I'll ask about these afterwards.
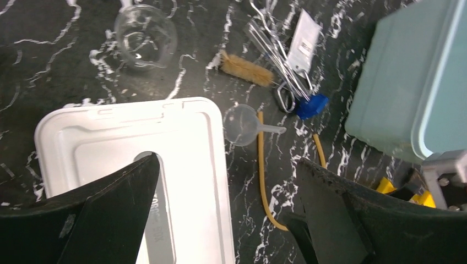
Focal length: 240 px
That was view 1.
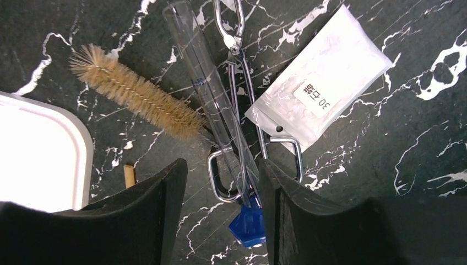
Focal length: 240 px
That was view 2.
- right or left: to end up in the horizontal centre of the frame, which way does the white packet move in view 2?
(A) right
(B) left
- (B)
